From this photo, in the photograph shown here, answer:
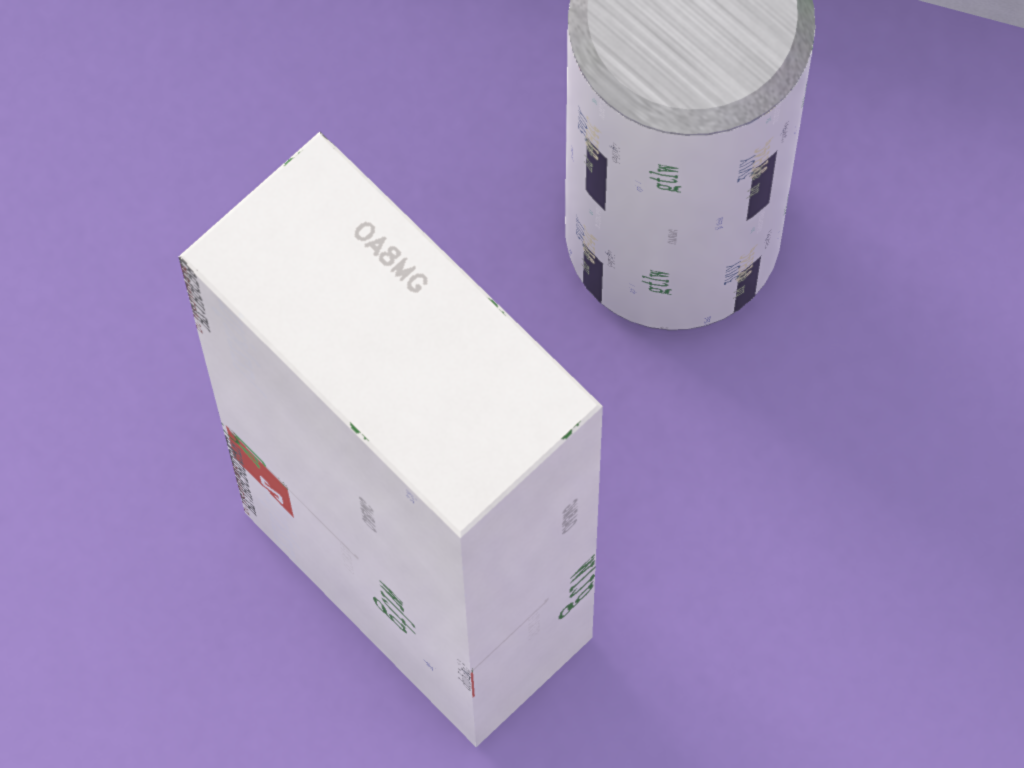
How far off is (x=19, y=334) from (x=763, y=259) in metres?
0.183

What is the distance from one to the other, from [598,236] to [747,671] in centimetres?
11.0

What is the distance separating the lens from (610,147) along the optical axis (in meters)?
0.837

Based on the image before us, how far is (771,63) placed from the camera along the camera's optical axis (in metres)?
0.814

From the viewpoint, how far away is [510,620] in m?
0.827

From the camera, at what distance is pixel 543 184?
3.116ft

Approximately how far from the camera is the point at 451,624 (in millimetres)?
811

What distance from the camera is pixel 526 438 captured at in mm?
742

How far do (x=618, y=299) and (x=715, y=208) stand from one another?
0.072 metres

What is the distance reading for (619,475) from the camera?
3.036 feet

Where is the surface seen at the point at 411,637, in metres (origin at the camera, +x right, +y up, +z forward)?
(-0.023, -0.057, 0.863)

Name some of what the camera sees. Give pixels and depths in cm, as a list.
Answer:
- can [681, 150]: 82.2 cm

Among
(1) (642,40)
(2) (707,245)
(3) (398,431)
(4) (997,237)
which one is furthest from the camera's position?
(4) (997,237)

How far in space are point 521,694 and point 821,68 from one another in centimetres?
18.0

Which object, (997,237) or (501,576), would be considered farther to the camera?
(997,237)

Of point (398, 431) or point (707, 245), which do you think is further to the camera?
point (707, 245)

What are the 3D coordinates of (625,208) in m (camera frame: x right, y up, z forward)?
(0.026, 0.040, 0.865)

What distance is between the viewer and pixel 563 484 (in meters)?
0.769
